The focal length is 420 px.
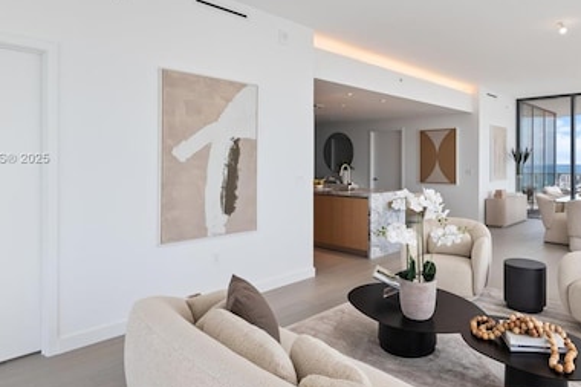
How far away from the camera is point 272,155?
4.64 metres

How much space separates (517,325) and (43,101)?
3581 mm

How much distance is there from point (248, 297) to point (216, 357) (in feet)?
2.06

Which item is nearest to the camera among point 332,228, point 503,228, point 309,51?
point 309,51

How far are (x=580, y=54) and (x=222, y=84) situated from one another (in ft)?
17.1

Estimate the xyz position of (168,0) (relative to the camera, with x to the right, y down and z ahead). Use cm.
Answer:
(-106, -174, 375)

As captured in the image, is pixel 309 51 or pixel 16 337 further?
pixel 309 51

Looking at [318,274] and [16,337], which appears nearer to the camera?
[16,337]

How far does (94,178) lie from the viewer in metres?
3.48

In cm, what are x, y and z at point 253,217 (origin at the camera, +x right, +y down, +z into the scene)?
(-36, 24, 449)

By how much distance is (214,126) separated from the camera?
13.4 ft

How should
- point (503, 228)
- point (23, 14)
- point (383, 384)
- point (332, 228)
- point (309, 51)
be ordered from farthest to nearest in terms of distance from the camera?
1. point (503, 228)
2. point (332, 228)
3. point (309, 51)
4. point (23, 14)
5. point (383, 384)

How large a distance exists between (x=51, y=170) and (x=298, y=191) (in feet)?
8.19

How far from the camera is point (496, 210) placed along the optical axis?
846 cm

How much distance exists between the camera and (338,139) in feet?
36.0

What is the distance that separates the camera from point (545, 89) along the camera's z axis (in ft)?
27.7

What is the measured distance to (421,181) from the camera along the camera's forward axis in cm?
951

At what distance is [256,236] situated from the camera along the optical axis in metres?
4.57

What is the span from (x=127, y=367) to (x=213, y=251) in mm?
2070

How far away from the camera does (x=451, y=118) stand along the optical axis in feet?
28.7

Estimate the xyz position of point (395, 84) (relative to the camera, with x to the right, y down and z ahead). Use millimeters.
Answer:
(1721, -1769, 6450)

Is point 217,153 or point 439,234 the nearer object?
point 439,234

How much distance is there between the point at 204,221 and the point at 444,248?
2489mm
